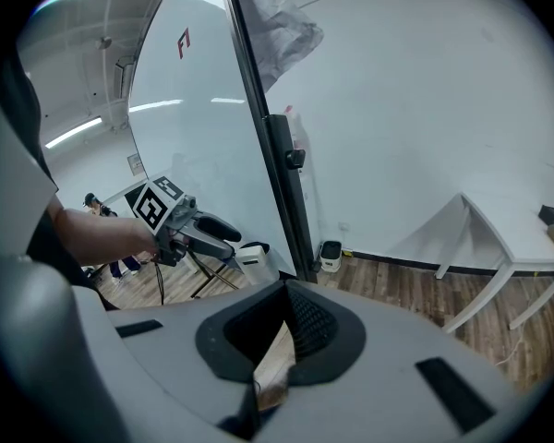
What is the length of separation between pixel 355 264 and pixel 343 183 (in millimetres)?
788

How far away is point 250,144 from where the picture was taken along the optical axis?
19.1cm

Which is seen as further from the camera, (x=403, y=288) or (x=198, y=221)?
(x=403, y=288)

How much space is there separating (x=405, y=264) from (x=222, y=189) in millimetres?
1553

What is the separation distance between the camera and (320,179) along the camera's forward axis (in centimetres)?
105.5

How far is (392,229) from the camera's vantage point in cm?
93.1

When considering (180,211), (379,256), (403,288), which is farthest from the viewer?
(379,256)

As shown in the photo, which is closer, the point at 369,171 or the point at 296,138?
the point at 369,171

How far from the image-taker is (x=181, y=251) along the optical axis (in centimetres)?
23.9

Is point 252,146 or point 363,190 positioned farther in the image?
point 363,190

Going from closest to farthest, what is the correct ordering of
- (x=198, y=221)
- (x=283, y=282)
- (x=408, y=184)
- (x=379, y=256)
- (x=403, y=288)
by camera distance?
1. (x=283, y=282)
2. (x=198, y=221)
3. (x=408, y=184)
4. (x=403, y=288)
5. (x=379, y=256)

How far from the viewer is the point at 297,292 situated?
8.8 cm

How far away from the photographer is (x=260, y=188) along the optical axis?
0.232 metres

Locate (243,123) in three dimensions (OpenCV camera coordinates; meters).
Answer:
(-0.051, -0.144, 0.176)

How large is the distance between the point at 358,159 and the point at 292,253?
0.910 metres

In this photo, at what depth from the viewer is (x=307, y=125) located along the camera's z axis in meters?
0.872

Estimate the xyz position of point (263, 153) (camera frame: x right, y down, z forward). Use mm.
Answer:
(-19, -95, 182)

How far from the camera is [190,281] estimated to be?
1.552 m

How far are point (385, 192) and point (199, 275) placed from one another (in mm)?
2128

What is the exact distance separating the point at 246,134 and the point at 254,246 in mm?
206

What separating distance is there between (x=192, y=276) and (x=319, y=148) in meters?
2.032

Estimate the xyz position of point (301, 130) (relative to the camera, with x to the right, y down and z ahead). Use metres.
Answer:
(0.179, -0.679, 0.910)

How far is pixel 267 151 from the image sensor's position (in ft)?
0.569
